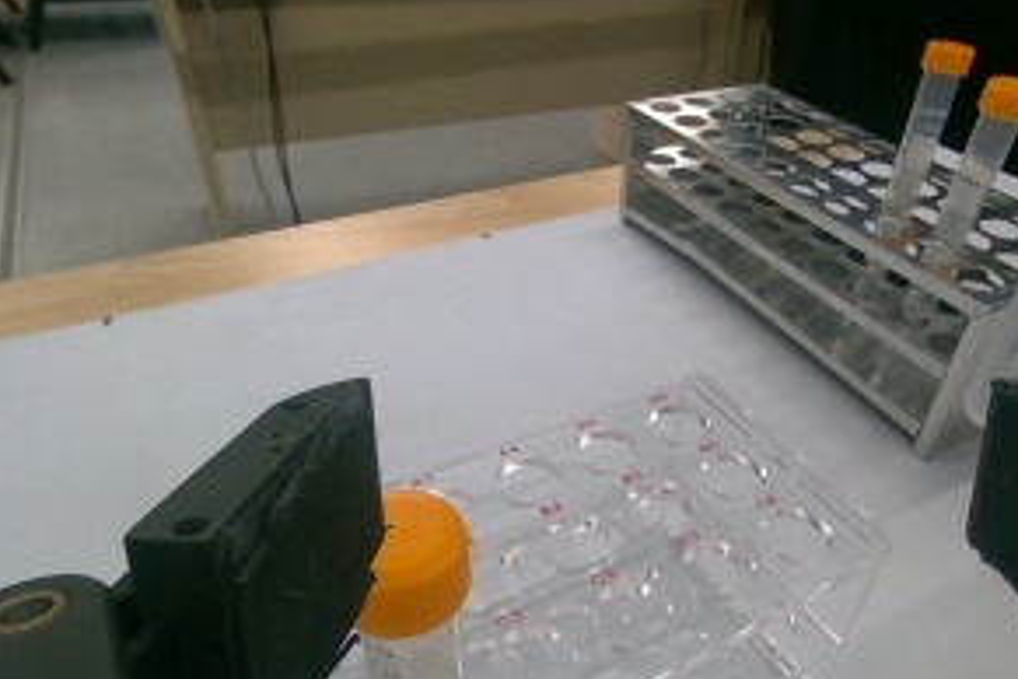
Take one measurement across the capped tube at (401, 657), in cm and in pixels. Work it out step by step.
True span ≈ 1.5 cm
Edge pixels: (365, 657), (460, 657)
Span in pixels = 460 - 365 = 95 px
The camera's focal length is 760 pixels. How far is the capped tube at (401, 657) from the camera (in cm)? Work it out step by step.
Distance = focal length · true span / span in pixels = 760 · 1.5 / 95 = 12.0 cm
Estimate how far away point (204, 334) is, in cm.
35.4
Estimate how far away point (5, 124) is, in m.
2.404
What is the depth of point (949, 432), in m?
0.310
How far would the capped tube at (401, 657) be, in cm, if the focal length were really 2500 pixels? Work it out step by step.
Distance = focal length · true span / span in pixels = 2500 · 1.5 / 95 = 39.5 cm
